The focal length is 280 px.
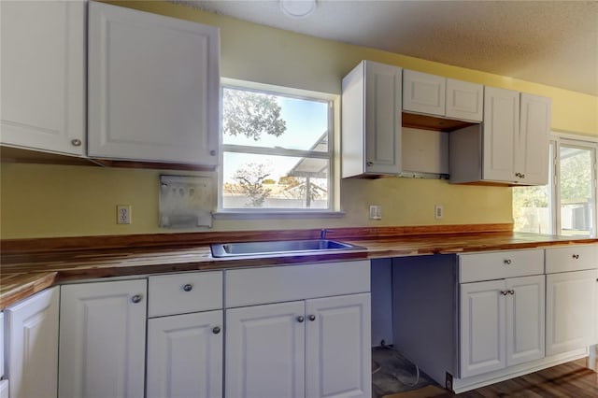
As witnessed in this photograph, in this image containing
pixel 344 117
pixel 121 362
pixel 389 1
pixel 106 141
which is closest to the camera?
pixel 121 362

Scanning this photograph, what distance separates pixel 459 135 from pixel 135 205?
2.45 meters

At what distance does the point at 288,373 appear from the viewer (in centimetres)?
134

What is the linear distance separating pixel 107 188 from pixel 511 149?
113 inches

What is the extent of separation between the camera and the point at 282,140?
6.77 feet

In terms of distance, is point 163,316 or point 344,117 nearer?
point 163,316

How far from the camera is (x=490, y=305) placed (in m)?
1.74

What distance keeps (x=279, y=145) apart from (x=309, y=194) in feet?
1.40

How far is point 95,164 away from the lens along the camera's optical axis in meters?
1.56

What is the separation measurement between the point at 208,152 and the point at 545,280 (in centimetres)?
230

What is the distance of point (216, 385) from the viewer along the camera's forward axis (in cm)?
124

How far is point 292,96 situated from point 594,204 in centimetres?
351

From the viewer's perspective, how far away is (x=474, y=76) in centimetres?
255

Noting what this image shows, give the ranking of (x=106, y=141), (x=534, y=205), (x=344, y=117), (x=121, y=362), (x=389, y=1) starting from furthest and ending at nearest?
(x=534, y=205), (x=344, y=117), (x=389, y=1), (x=106, y=141), (x=121, y=362)

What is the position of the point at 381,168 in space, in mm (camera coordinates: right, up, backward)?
(548, 201, -1867)

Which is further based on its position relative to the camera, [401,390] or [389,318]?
[389,318]

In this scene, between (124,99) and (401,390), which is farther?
(401,390)

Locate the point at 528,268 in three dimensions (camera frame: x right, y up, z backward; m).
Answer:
(1.49, -0.45, -1.83)

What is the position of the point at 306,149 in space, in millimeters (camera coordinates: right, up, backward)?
(60, 369, -2119)

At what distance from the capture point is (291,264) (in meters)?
1.34

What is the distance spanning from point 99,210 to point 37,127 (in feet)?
1.97

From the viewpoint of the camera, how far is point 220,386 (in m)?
1.24

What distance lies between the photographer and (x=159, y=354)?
117 centimetres
